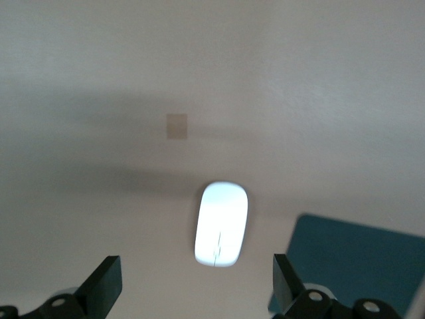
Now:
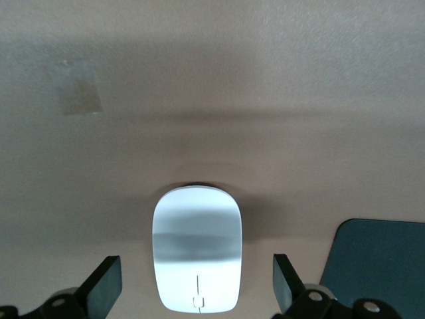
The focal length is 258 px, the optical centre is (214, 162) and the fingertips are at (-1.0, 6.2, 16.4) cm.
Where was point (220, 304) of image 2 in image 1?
[229, 255]
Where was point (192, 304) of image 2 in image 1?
[213, 252]
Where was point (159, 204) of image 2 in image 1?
[206, 190]
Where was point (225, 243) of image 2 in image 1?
[237, 217]
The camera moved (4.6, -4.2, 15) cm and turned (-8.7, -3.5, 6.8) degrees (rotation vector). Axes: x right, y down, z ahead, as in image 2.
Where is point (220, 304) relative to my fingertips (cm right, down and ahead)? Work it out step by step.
In image 1: (229, 255)
Lens distortion: small
Without the rotation = (229, 255) rotated by (8.7, 3.5, -6.8) degrees = (252, 210)
Shift in y = 210 - 304 = -94 px
Pixels from centre = 210 - 162 = 48 px
Depth = (focal length · move down - pixels from centre · move ahead) / shift = (258 · (-4.2) - 48 · 15) / (-94) = (-1083.6 - 720) / (-94) = -1803.6 / (-94) = 19.2 cm
Right of the camera = (x - centre x) · depth / focal length = (220 - 214) · 19.2 / 258 = 0.4 cm
Down from the camera = (y - centre y) · depth / focal length = (304 - 162) · 19.2 / 258 = 10.6 cm
Offset = (right, down, depth) - fingertips = (0.4, 10.6, 19.2) - (-1.0, 6.2, 16.4) = (1.4, 4.4, 2.8) cm
Between the fingers? no
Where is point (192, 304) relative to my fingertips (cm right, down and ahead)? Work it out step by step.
In image 1: (213, 252)
Lens distortion: small
Without the rotation = (213, 252) rotated by (8.7, 3.5, -6.8) degrees = (237, 209)
Shift in y = 209 - 304 = -95 px
Pixels from centre = 209 - 162 = 47 px
Depth = (focal length · move down - pixels from centre · move ahead) / shift = (258 · (-4.2) - 47 · 15) / (-95) = (-1083.6 - 705) / (-95) = -1788.6 / (-95) = 18.8 cm
Right of the camera = (x - centre x) · depth / focal length = (192 - 214) · 18.8 / 258 = -1.6 cm
Down from the camera = (y - centre y) · depth / focal length = (304 - 162) · 18.8 / 258 = 10.3 cm
Offset = (right, down, depth) - fingertips = (-1.6, 10.3, 18.8) - (-1.0, 6.2, 16.4) = (-0.6, 4.1, 2.4) cm
Between the fingers? no
